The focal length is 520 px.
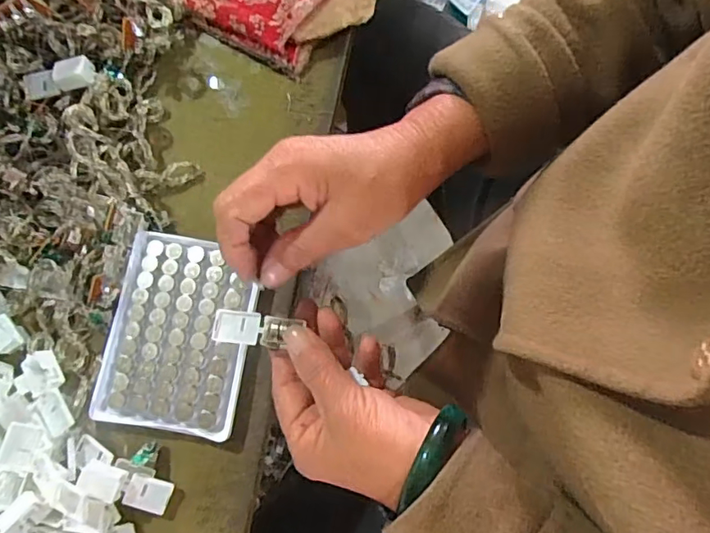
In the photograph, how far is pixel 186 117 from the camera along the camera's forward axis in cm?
39.6

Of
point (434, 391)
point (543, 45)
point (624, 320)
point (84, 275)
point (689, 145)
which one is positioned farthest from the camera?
point (434, 391)

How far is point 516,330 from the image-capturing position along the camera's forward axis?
0.239 meters

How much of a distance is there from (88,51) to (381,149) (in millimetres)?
245

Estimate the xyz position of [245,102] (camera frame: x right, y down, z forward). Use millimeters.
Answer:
(-84, -125, 396)

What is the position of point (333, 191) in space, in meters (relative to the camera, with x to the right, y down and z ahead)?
(-0.011, -0.039, 0.270)

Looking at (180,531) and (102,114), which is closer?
(180,531)

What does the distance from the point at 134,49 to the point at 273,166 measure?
0.617ft

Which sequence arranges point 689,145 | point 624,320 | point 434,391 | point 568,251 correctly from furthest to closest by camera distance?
point 434,391 → point 568,251 → point 624,320 → point 689,145

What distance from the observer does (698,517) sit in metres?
0.172

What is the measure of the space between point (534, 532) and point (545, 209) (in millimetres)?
158

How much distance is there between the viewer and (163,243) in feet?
1.175

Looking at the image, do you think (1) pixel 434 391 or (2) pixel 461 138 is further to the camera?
(1) pixel 434 391

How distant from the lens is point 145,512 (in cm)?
32.4

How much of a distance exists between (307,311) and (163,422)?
12.2 cm

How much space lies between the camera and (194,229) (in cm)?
38.0

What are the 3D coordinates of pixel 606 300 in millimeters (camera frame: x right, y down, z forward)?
(109, 15, 225)

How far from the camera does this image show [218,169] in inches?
15.20

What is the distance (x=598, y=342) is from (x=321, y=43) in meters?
0.299

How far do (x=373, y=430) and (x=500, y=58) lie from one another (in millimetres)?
208

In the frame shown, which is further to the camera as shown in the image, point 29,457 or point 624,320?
point 29,457

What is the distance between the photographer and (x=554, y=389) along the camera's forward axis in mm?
224

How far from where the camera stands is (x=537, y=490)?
0.268 meters
